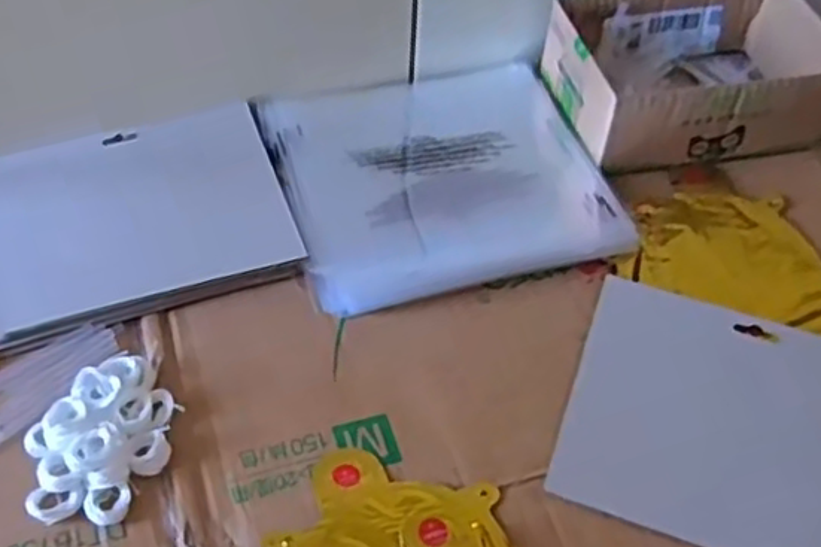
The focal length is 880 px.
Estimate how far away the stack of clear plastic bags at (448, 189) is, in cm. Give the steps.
Edges: (293, 216), (584, 149)
Real span ≈ 21.8 cm
Span in the image = √((584 − 293)² + (216 − 149)²) = 299 px
Depth = focal length × real span / span in the image = 880 × 21.8 / 299 = 64.2 cm
